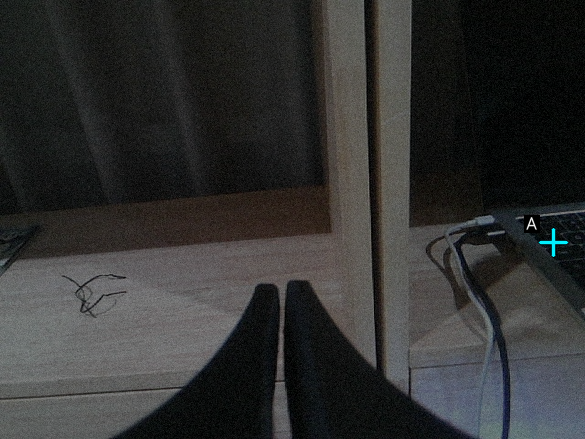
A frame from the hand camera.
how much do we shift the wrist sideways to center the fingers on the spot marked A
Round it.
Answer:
Right by 0.24 m.
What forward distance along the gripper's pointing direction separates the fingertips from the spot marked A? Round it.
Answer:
Approx. 0.25 m.
